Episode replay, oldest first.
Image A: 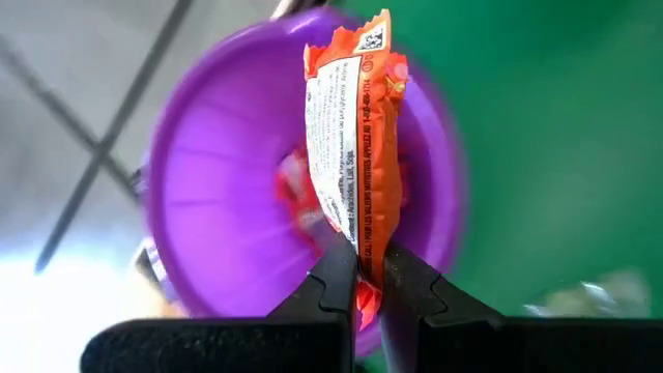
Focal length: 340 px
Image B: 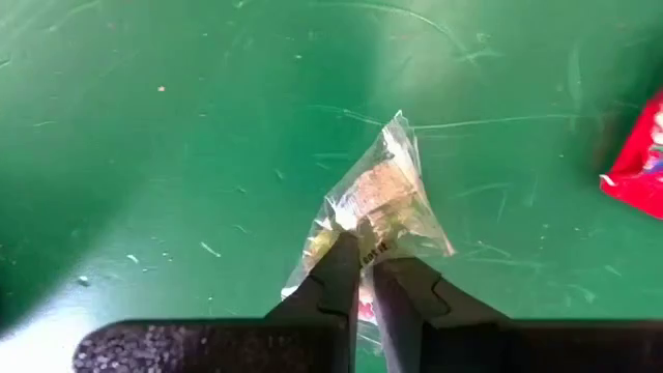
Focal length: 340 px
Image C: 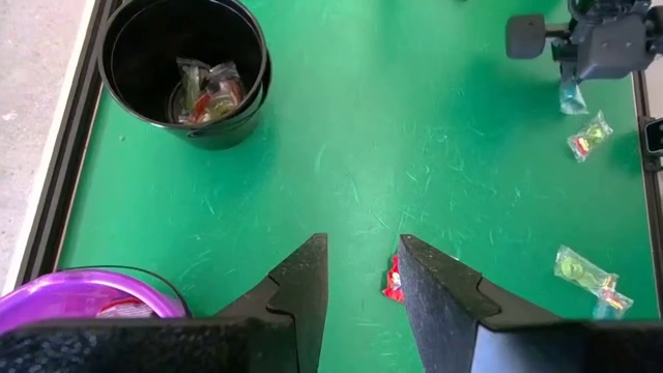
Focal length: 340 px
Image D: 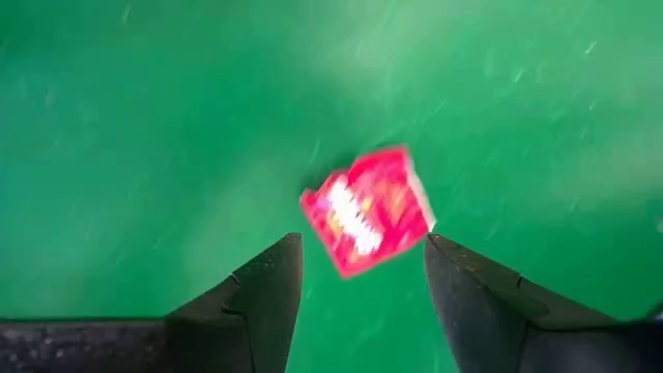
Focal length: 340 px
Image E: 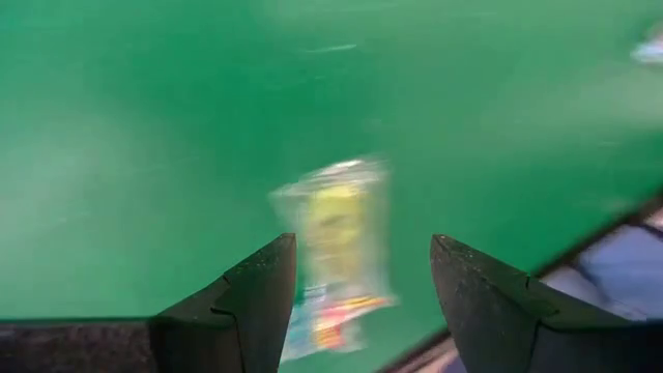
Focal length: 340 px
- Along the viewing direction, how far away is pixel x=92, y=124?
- 4.0 inches
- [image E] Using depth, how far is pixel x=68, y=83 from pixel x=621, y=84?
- 8.2 inches
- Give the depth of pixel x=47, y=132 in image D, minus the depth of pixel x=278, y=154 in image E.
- 1.9 inches
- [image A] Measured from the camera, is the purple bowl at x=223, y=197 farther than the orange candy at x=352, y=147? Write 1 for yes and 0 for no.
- 1
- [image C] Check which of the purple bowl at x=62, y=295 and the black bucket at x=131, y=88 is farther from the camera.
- the black bucket
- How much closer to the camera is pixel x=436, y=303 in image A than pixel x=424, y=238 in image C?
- 13.5 inches
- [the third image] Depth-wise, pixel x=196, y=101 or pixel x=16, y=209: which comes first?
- pixel x=196, y=101
